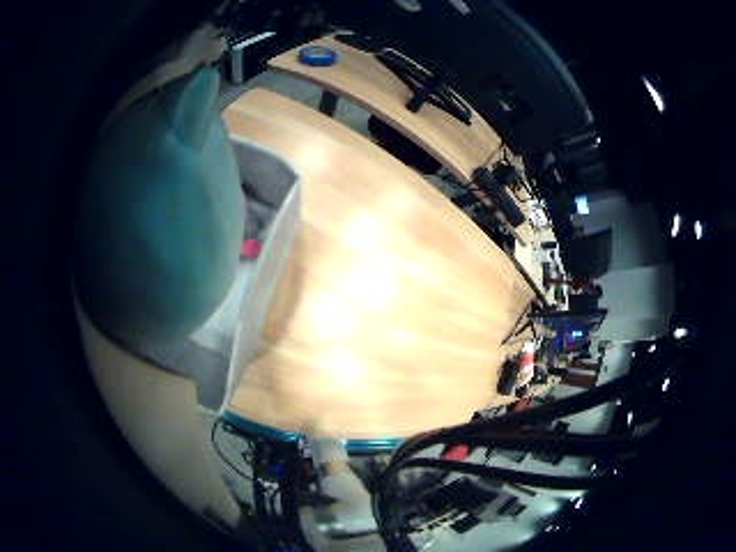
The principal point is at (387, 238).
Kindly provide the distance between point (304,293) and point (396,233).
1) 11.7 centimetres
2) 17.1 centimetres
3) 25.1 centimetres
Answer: 3
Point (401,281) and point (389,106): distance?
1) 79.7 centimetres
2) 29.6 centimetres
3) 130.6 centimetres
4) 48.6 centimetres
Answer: 4
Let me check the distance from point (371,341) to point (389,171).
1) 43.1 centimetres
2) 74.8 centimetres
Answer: 1
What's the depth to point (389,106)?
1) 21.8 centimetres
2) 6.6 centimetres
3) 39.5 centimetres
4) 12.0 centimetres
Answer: 3
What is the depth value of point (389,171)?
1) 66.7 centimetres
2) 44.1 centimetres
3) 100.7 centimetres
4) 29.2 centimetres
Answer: 2
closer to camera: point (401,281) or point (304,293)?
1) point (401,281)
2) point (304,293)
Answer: 2
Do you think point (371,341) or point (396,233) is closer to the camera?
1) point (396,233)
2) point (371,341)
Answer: 2
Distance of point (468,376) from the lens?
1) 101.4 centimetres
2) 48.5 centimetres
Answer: 2
